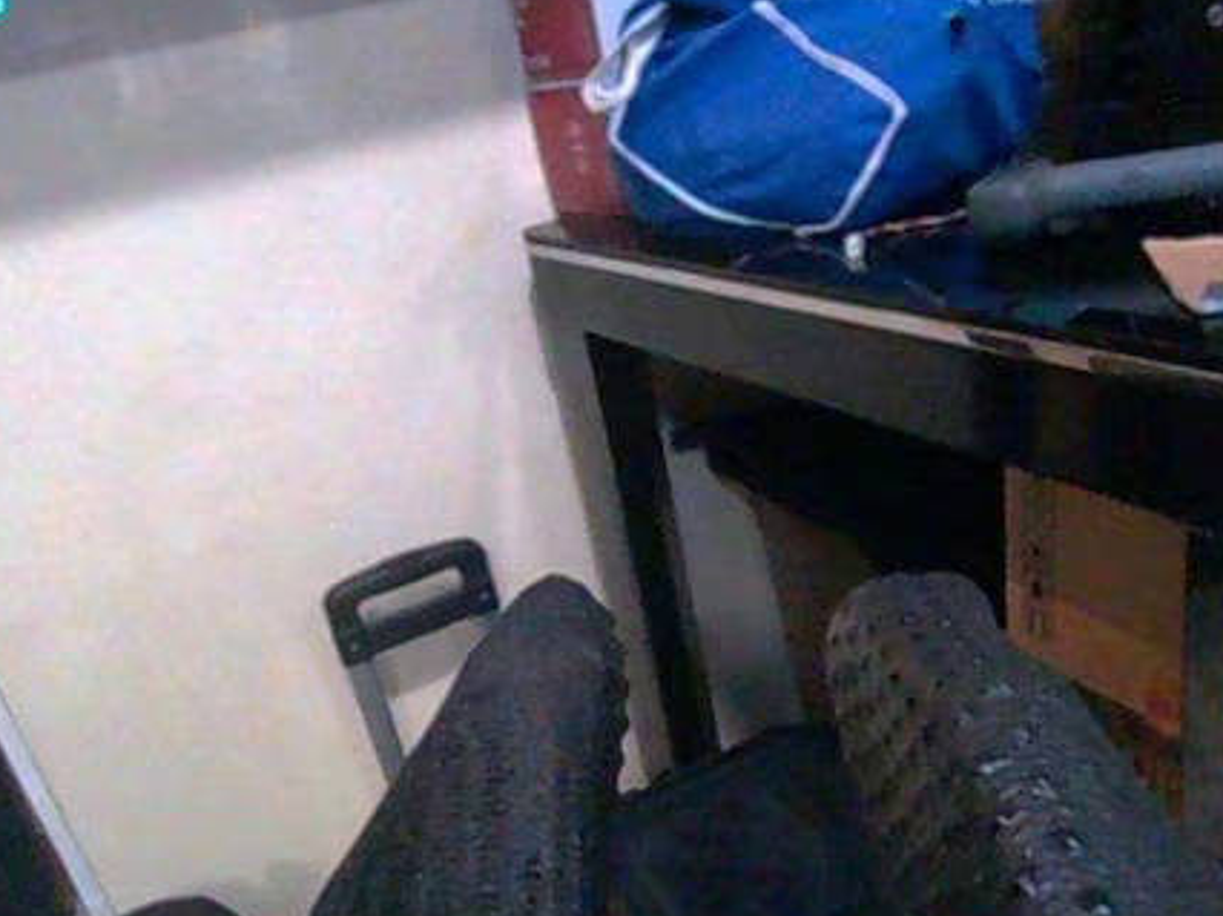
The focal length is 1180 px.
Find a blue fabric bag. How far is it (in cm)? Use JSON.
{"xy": [822, 64], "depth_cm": 67.7}
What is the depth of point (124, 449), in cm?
90.9
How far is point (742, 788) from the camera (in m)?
0.946
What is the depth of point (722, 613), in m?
1.173
